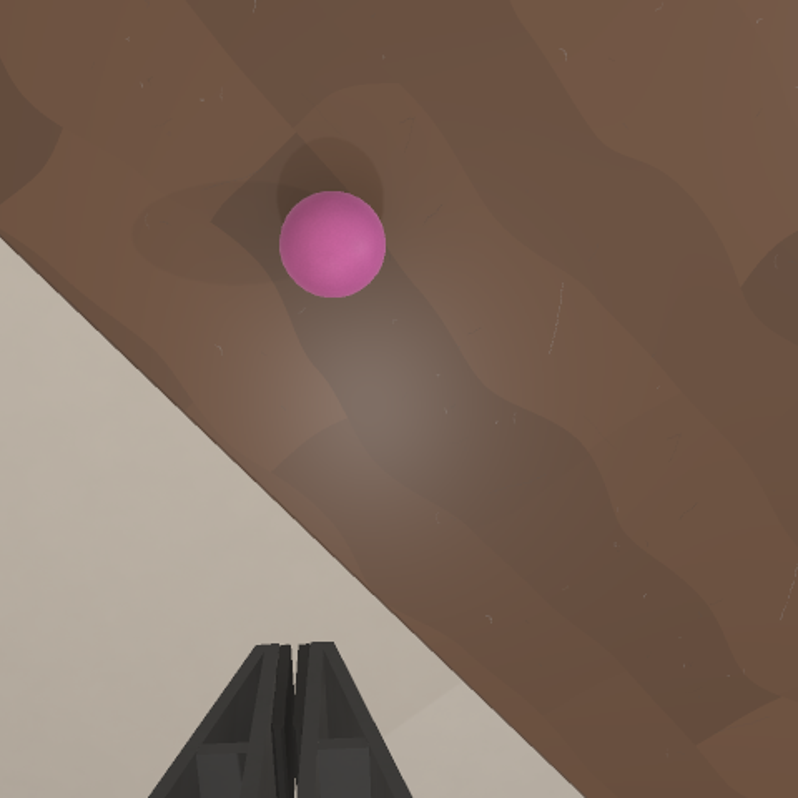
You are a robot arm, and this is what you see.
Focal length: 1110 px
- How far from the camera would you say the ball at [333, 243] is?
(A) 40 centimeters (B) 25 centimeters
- (A) 40 centimeters
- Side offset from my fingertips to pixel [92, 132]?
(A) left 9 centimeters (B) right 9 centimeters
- (A) left 9 centimeters
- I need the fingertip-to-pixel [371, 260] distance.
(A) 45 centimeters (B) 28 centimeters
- (B) 28 centimeters
